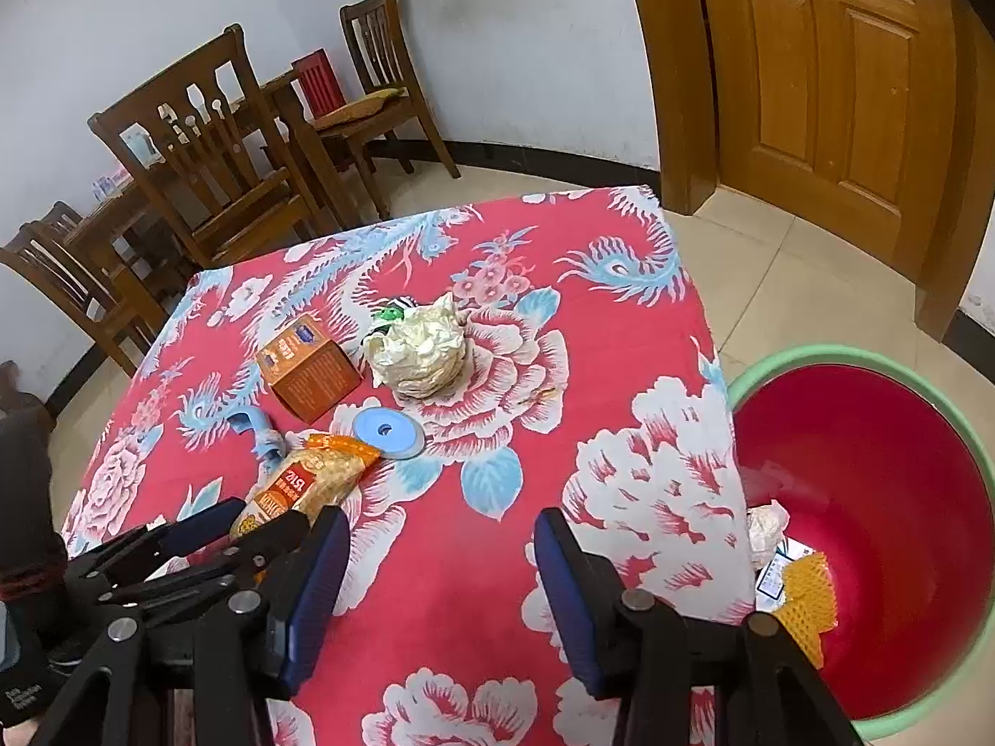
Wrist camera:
Does the orange box at pixel (307, 371) measure less than 7 cm in width? Answer yes or no.
Yes

So if the snack packet at pixel (319, 474) were to go to where the blue disc at pixel (382, 429) is, what's that move in the camera's left/right, up/down and forward/back? Use centimeters.
Right: 3.1 cm; up: 2.3 cm; forward: 3.0 cm

Work out the camera-relative left/right, up/down and forward/back move that takes the snack packet at pixel (319, 474) to the spot where the orange box at pixel (307, 371) is. Use centimeters.
Left: 1.7 cm; up: 5.8 cm; forward: 3.3 cm

Does the blue disc span less than 1.1 cm in width? Answer yes or no.
No

